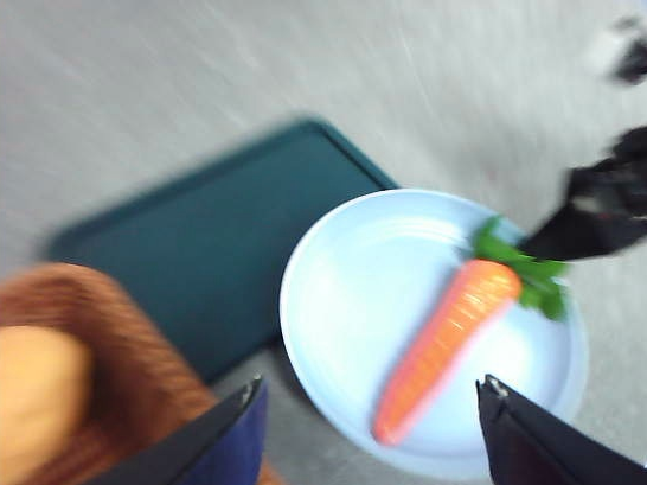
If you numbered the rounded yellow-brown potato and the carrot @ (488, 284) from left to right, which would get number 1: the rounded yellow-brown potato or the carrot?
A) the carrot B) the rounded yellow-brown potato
B
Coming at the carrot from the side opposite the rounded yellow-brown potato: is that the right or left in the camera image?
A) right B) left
A
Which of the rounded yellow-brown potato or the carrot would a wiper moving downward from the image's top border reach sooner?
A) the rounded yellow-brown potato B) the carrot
B
